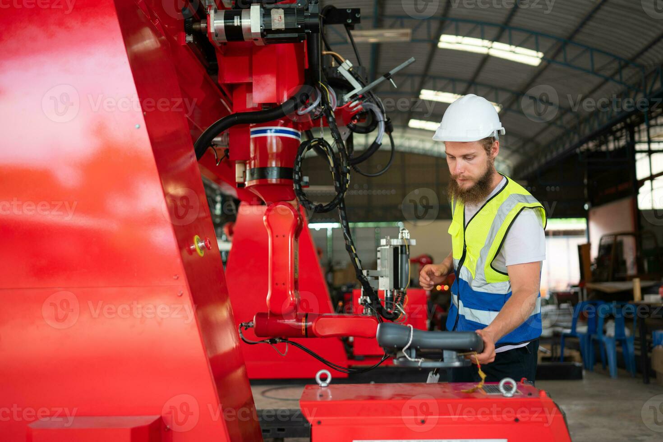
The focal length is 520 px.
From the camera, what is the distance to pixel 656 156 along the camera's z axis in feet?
46.6

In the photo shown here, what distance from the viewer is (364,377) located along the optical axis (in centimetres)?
441

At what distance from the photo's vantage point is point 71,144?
1.43m

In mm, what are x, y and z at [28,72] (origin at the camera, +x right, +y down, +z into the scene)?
(-846, -414, 1461)

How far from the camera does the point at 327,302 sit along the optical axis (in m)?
4.33

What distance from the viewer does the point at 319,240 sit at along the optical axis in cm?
2222

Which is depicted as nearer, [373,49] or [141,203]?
[141,203]

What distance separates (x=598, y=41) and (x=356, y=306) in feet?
32.6

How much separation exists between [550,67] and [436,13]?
3.39 meters

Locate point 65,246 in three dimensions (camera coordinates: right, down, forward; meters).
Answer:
(-0.73, 0.07, 1.43)

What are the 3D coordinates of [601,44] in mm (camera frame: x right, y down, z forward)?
(5756, -3759, 11141)

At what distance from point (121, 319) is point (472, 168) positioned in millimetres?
1204

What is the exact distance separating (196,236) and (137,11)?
2.28 ft

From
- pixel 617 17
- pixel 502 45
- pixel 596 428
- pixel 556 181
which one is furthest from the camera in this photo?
pixel 556 181

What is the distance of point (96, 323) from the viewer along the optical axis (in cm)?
140

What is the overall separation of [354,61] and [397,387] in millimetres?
12574

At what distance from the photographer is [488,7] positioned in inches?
414

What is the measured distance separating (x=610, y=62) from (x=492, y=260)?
12107 mm

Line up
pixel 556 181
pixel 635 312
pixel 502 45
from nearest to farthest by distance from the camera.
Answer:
1. pixel 635 312
2. pixel 502 45
3. pixel 556 181

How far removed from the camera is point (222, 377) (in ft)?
4.86

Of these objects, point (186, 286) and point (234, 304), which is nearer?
point (186, 286)

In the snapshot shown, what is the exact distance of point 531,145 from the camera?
18516 mm

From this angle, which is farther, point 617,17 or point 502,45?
point 502,45
